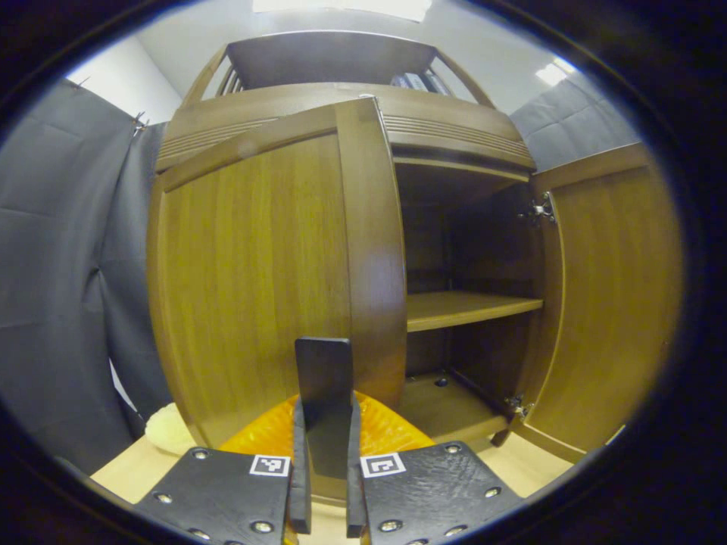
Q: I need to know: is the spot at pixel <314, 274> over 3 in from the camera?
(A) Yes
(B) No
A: A
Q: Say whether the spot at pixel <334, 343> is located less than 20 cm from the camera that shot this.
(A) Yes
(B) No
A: A
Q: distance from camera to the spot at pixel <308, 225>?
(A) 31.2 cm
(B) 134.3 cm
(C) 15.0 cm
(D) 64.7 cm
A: C
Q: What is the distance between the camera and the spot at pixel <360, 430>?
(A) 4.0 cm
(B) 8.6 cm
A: B
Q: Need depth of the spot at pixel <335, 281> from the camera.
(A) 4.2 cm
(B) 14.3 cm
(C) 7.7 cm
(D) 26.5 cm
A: B
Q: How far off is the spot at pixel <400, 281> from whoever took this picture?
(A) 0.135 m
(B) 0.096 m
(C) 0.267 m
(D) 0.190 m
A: A
